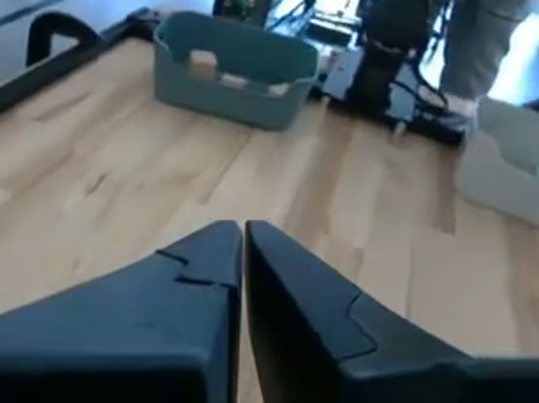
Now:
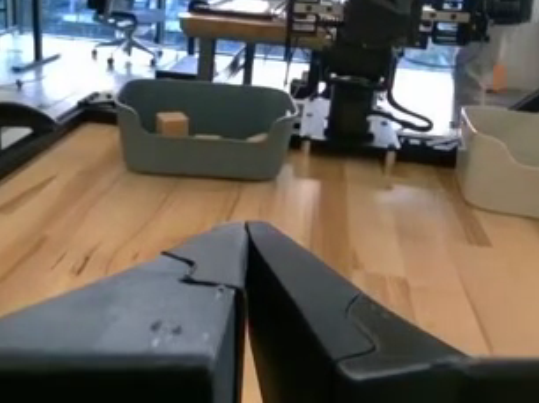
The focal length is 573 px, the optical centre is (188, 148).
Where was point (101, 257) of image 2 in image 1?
[112, 182]
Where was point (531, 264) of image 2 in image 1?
[480, 259]
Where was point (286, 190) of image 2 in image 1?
[291, 144]
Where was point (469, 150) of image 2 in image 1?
[468, 141]
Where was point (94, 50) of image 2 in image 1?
out of view
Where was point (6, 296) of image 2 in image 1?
[30, 202]
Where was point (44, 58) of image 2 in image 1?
out of view
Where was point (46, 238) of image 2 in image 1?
[72, 154]
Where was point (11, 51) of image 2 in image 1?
out of view
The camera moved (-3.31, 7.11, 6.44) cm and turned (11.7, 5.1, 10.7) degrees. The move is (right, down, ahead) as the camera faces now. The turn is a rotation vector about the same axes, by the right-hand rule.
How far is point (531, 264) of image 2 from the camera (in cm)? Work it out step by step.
Match in image 1: (480, 259)
Lens distortion: small
Without the rotation = (480, 259) rotated by (-11.7, -5.1, -10.7) degrees = (458, 325)
Disparity in x = 458 - 531 = -73 px
Pixels from centre = 458 - 188 = 270 px
Depth = (focal length * move right - pixels from centre * move ahead) / disparity = (573 * (-3.31) - 270 * 6.44) / (-73) = (-1896.63 - 1738.8) / (-73) = -3635.43 / (-73) = 49.8 cm
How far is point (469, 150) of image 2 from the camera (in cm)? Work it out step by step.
Match in image 1: (468, 141)
Lens distortion: small
Without the rotation = (468, 141) rotated by (-11.7, -5.1, -10.7) degrees = (414, 210)
Disparity in y = 210 - 150 = 60 px
Pixels from centre = 210 - 148 = 62 px
Depth = (focal length * move down - pixels from centre * move ahead) / disparity = (573 * 7.11 - 62 * 6.44) / 60 = (4074.03 - 399.28) / 60 = 3674.75 / 60 = 61.2 cm
